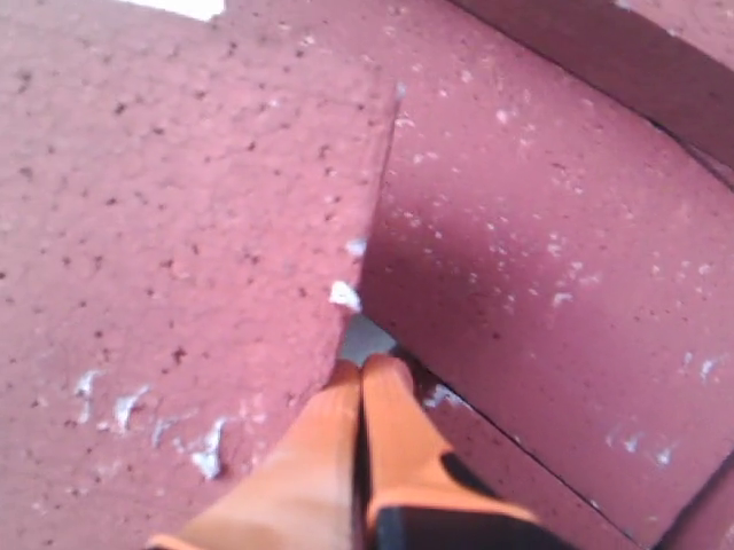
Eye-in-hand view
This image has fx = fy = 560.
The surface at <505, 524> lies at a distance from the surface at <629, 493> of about 164 millimetres.
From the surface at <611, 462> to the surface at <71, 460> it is 172 millimetres.
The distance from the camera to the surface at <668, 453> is 198 millimetres.
